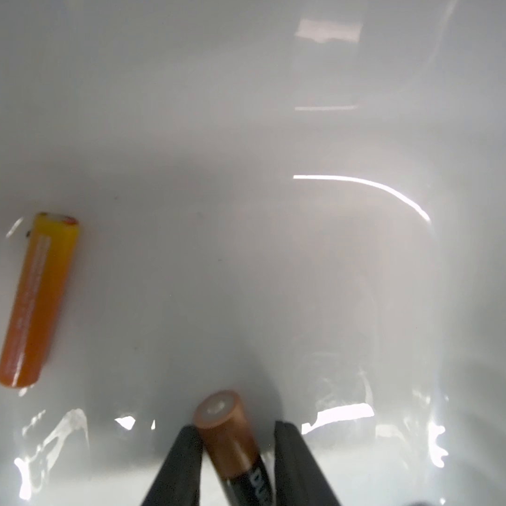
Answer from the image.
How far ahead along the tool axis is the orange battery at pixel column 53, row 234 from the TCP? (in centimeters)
Around 0.8 centimeters to go.
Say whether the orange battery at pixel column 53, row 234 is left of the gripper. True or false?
true
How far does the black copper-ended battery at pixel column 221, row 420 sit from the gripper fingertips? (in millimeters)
Close to 16 millimeters.
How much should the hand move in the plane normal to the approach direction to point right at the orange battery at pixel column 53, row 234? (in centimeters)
The gripper should go 4.5 centimeters left and 5.6 centimeters up.
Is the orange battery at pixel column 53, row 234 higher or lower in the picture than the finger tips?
In the picture, the orange battery at pixel column 53, row 234 appears higher than the finger tips.
